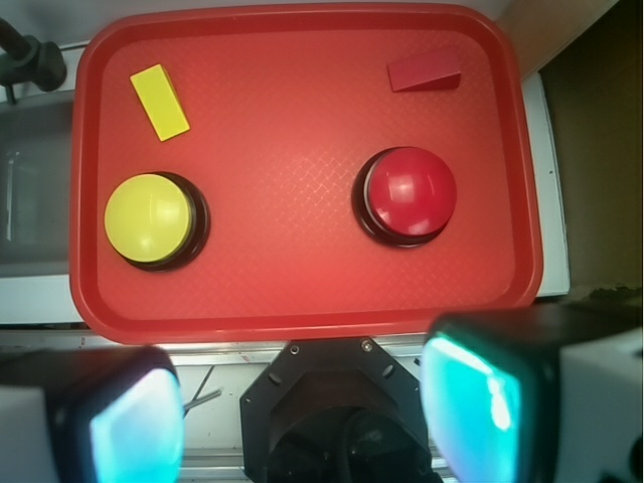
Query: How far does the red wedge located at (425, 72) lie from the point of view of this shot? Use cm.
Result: Approximately 30.3 centimetres.
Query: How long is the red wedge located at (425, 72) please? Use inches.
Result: Approximately 2.5 inches.
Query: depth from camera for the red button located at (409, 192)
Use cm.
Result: Approximately 27.2 centimetres.
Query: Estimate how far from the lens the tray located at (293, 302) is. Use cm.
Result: Approximately 29.5 centimetres.
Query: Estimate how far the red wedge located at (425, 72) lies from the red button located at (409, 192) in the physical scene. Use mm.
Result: Approximately 125 millimetres.
